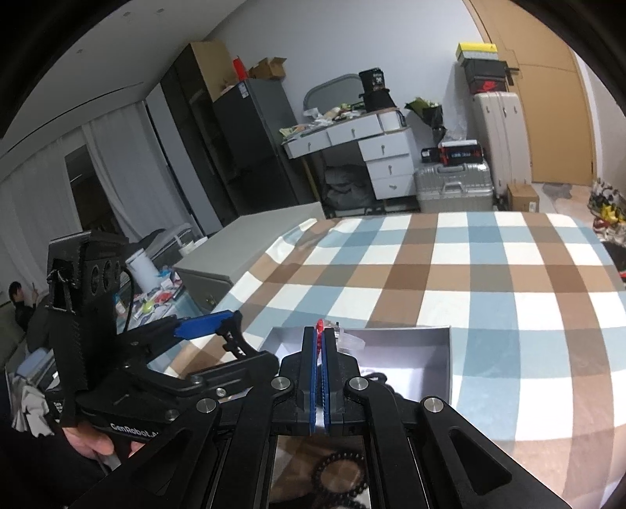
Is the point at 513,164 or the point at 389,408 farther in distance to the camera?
the point at 513,164

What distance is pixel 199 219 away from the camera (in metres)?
2.929

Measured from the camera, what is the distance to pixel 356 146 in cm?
188.2

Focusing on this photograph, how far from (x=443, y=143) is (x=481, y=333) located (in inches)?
49.55

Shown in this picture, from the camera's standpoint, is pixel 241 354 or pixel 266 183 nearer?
pixel 241 354

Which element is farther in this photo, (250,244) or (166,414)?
(250,244)

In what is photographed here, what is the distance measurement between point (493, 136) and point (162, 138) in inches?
136.15

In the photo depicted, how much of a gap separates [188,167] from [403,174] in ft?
7.999

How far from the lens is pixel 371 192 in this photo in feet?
5.908

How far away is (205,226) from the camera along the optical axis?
116.75 inches

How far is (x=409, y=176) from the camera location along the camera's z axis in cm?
147.7

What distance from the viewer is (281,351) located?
0.256m

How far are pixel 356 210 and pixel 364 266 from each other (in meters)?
1.566

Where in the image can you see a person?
(20, 309)

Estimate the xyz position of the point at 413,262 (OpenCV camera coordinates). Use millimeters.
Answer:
(152, -15, 368)

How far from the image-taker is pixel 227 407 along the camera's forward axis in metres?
0.068

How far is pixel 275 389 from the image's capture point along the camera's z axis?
0.074 meters

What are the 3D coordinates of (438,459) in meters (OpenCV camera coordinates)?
(0.031, 0.050, 0.043)
